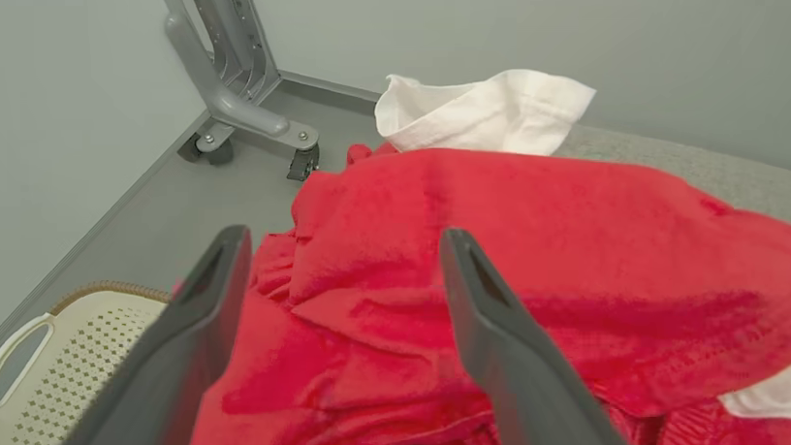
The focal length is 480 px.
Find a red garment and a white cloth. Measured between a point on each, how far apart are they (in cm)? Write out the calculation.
Red garment: at (685, 292), depth: about 14.3 cm
White cloth: at (513, 112), depth: about 20.6 cm
Offset in the image plane: about 7.5 cm
Depth offset = 20.6 - 14.3 = 6.3 cm
Distance = sqrt(offset in the image plane^2 + depth offset^2) = sqrt(7.5^2 + 6.3^2) = 9.8 cm
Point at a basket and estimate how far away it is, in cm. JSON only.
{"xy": [100, 319], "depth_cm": 55.4}
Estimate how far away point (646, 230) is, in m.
0.157
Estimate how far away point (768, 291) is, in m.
0.138
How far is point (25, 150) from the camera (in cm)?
57.5
